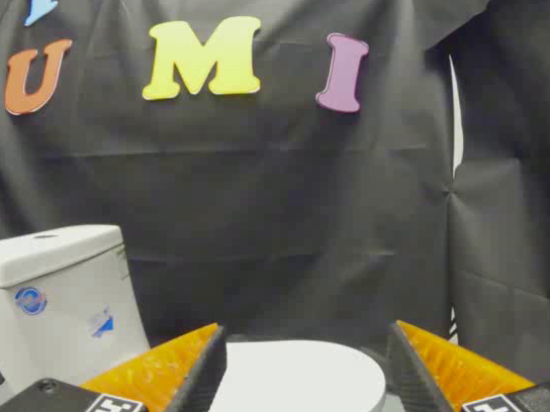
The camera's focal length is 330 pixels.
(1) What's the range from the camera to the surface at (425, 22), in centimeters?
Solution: About 85.9 cm
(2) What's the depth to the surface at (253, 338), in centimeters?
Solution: About 118.1 cm
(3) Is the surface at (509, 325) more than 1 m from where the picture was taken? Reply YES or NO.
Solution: NO
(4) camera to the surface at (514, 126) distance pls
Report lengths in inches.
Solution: About 24.8 in
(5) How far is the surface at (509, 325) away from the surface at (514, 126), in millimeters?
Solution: About 601 mm
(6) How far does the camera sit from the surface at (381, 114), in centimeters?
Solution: About 102.8 cm
